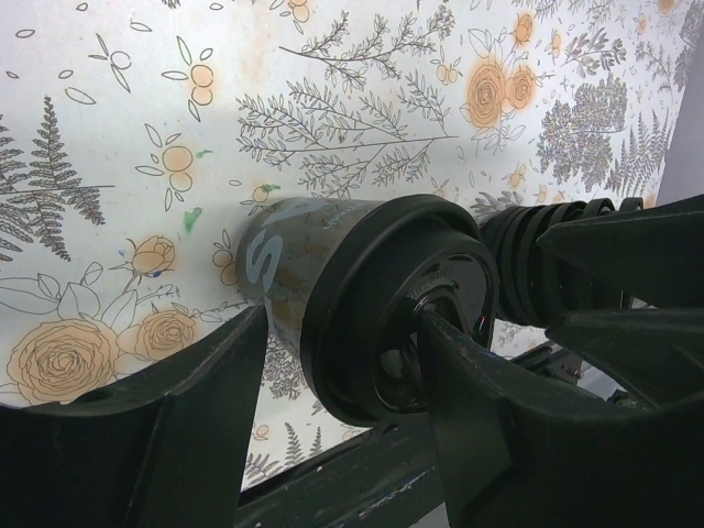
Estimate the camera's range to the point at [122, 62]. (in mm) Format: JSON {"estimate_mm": 165}
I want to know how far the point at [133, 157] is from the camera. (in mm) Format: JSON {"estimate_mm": 176}
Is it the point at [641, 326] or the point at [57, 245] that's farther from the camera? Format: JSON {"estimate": "point at [57, 245]"}
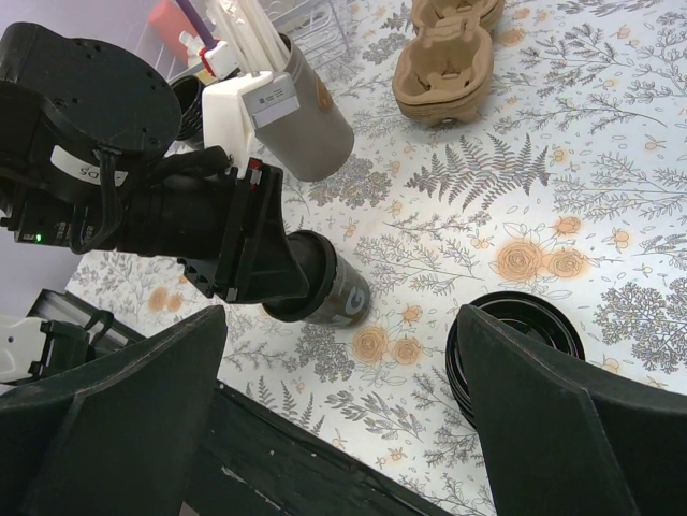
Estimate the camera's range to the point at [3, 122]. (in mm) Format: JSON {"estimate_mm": 170}
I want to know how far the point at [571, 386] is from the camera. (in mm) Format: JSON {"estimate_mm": 78}
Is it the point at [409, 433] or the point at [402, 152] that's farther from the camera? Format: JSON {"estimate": "point at [402, 152]"}
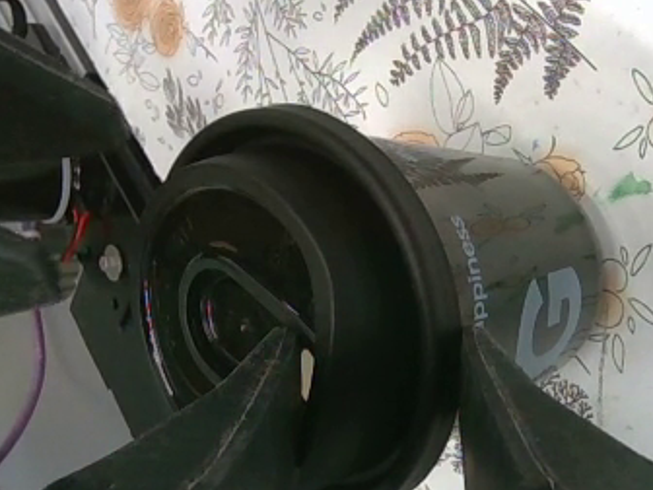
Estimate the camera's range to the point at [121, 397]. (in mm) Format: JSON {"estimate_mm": 445}
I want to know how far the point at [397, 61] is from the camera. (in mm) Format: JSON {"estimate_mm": 264}
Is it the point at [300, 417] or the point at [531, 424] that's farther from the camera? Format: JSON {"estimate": "point at [300, 417]"}
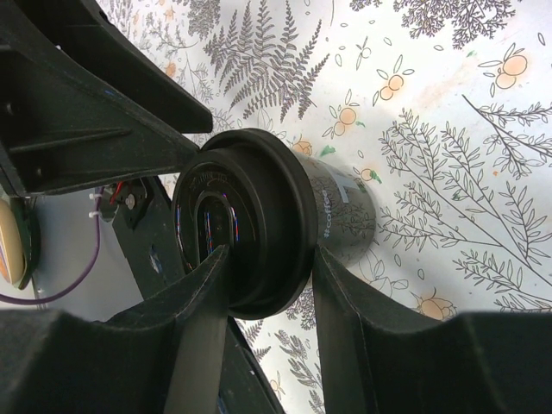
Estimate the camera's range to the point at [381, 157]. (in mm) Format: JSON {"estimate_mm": 214}
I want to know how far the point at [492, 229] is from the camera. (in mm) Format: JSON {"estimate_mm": 173}
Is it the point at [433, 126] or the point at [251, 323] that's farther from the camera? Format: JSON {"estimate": "point at [251, 323]"}
